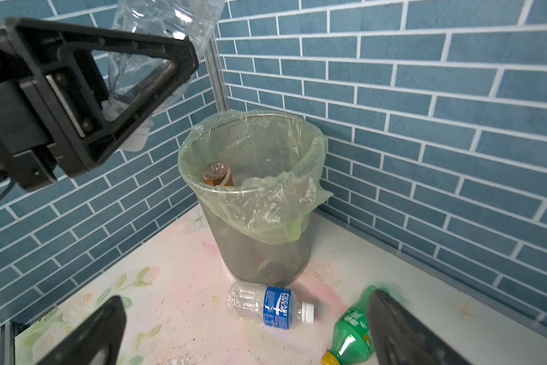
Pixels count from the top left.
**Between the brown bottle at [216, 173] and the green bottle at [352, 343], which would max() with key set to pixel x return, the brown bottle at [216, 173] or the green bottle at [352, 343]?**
the green bottle

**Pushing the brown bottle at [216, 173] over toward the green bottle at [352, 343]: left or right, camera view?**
right

